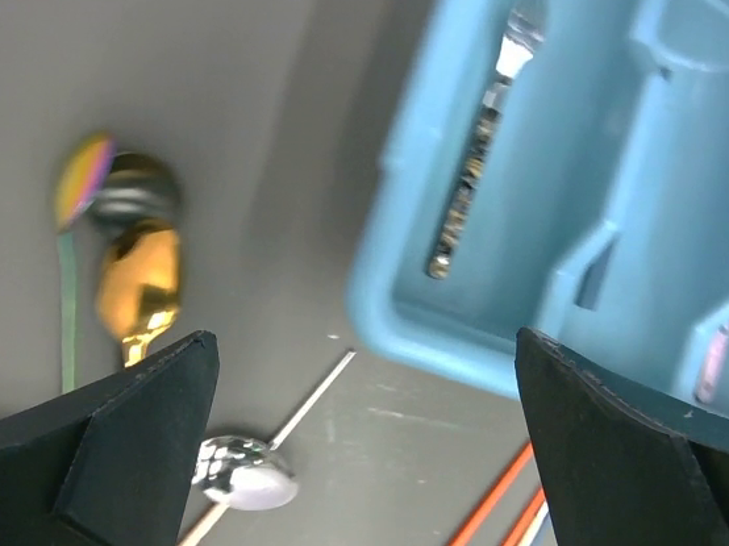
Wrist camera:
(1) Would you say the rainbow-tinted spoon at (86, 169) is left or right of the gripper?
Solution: left
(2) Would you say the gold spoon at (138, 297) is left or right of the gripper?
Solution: left
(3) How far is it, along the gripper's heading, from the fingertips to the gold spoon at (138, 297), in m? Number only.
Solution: 0.08
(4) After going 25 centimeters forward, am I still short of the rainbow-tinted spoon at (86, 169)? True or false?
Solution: false
